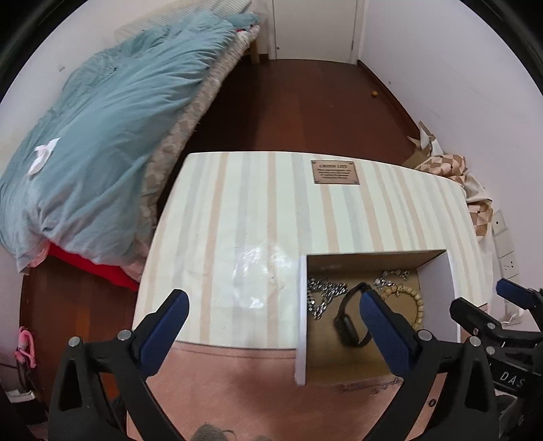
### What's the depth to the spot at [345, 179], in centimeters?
about 31.1 centimeters

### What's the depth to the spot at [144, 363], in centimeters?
about 5.5 centimeters

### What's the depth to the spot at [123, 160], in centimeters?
about 25.3 centimeters

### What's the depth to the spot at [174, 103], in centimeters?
about 35.3 centimeters

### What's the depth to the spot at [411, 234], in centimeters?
about 26.5 centimeters

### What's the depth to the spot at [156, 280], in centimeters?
about 25.2 centimeters

